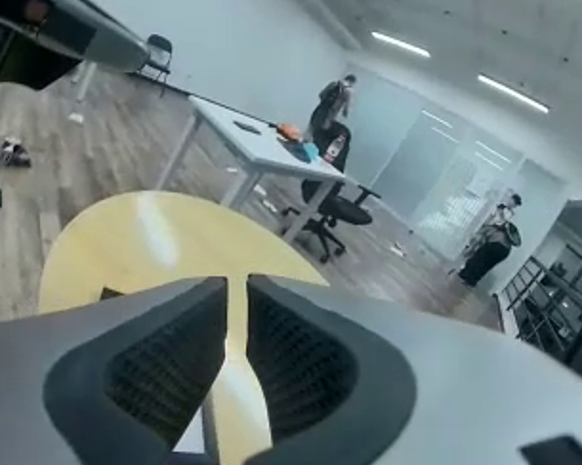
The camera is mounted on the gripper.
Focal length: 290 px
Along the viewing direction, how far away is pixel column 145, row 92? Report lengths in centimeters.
approximately 331.8 centimeters
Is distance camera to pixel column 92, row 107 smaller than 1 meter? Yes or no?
no
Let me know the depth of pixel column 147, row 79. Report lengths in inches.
approximately 145.5 inches
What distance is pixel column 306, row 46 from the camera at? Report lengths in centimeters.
approximately 515.2 centimeters
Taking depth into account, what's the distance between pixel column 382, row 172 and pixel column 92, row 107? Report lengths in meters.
approximately 5.230 meters
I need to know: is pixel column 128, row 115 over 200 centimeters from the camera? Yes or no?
yes
